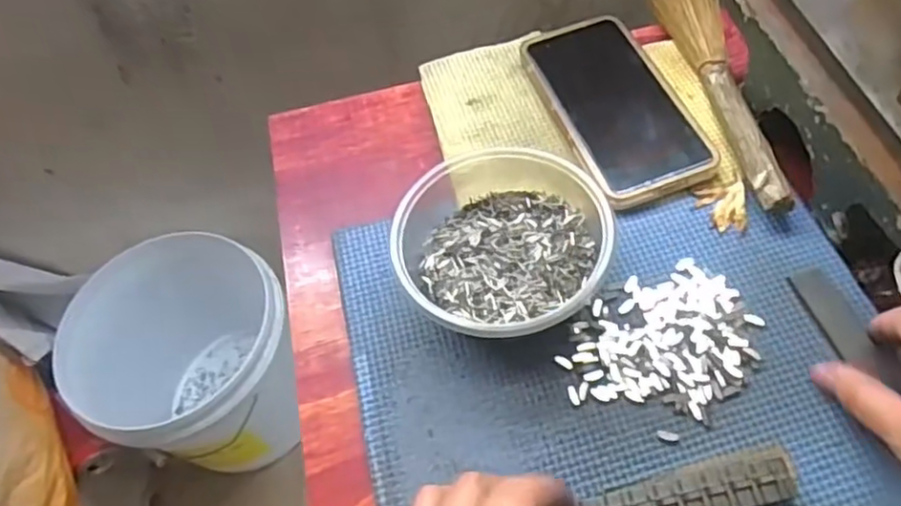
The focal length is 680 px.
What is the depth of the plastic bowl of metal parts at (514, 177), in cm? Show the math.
Edges: (389, 242), (615, 242)
Physical size parallel to the image plane ≈ 12.4 cm
Apparent size = 615 − 389 = 226 px
Depth = focal length × physical size / apparent size = 680 × 12.4 / 226 = 37.3 cm
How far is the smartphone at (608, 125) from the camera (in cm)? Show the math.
Edges: (560, 28), (675, 192)
Physical size parallel to the image plane ≈ 13.1 cm
Apparent size = √((675 − 560)² + (192 − 28)²) = 200 px
Depth = focal length × physical size / apparent size = 680 × 13.1 / 200 = 44.5 cm
